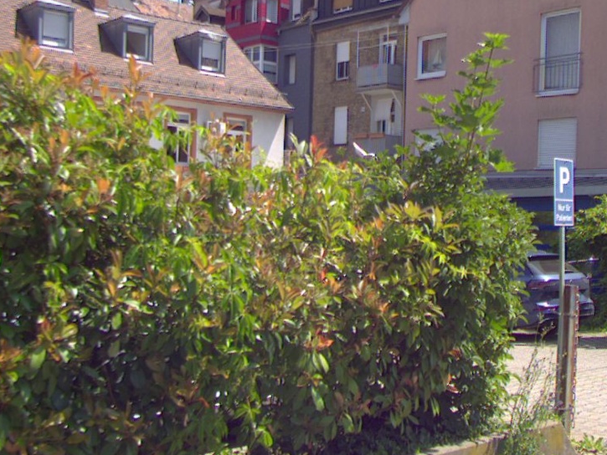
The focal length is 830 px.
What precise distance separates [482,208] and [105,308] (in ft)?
8.97

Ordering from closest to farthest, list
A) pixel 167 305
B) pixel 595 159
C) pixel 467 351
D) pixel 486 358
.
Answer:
pixel 167 305 → pixel 486 358 → pixel 467 351 → pixel 595 159

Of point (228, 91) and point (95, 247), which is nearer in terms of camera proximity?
point (95, 247)

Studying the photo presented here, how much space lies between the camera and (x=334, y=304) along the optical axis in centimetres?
369

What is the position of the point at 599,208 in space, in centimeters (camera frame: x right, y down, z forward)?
(541, -33, 1512)

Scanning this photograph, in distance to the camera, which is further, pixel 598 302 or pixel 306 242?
pixel 598 302

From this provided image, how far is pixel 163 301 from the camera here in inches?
113

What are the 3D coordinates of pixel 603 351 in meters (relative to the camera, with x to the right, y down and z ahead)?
(3.85, 1.53, 10.61)

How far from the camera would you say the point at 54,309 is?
2666 millimetres

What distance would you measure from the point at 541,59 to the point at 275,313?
20.4 metres

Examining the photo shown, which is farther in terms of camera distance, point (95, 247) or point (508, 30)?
point (508, 30)

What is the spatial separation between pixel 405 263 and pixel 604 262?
12605mm

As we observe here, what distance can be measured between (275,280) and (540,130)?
66.9 ft

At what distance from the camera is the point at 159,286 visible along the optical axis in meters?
2.85

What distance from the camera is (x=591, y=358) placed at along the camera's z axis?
9.82m

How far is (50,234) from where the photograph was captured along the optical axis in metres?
2.87

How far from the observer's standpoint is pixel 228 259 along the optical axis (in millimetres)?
3083

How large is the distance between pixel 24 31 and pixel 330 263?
1.65 meters

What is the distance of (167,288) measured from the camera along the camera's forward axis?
9.40 ft

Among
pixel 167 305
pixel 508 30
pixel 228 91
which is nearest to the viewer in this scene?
pixel 167 305

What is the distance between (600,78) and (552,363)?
43.4 feet

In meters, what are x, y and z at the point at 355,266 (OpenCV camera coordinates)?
(0.24, 0.17, 3.79)

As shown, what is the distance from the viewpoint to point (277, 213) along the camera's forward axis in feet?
12.7
